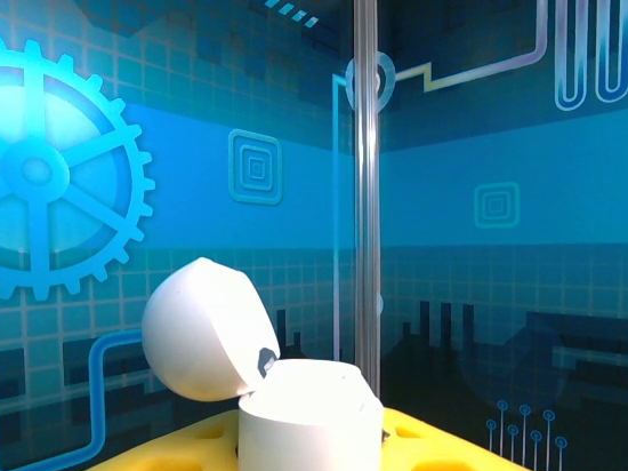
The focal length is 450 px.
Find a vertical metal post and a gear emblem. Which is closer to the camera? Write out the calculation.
Vertical metal post: at (365, 100), depth ≈ 89.7 cm
Gear emblem: at (43, 185), depth ≈ 50.8 cm
Depths: 50.8 < 89.7
Answer: gear emblem
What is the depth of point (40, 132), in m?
0.504
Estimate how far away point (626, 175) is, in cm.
62.7
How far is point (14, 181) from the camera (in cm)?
48.6
